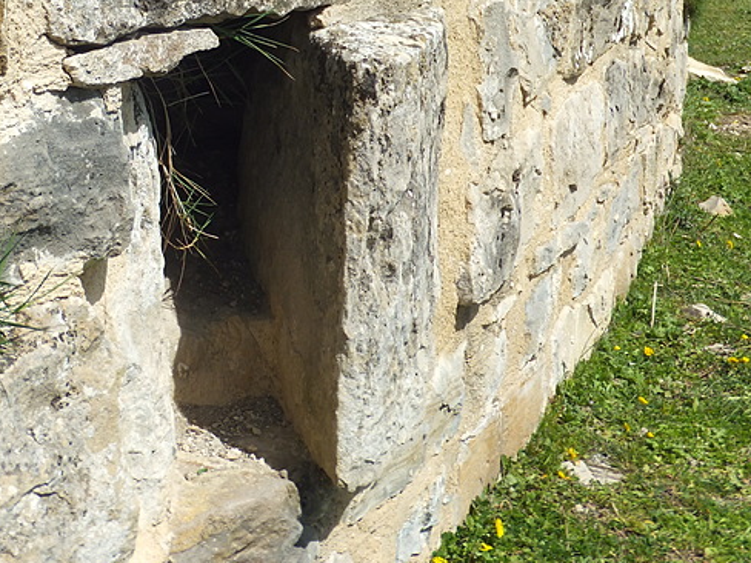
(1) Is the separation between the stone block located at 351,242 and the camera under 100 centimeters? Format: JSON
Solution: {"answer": false}
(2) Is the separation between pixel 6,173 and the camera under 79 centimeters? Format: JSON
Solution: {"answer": false}
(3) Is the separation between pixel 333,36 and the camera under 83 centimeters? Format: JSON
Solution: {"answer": false}
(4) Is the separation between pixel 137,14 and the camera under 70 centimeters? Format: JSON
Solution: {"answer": false}
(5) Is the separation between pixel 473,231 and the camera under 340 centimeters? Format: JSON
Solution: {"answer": true}
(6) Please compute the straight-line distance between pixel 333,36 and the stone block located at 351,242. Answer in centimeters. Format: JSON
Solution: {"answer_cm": 22.5}
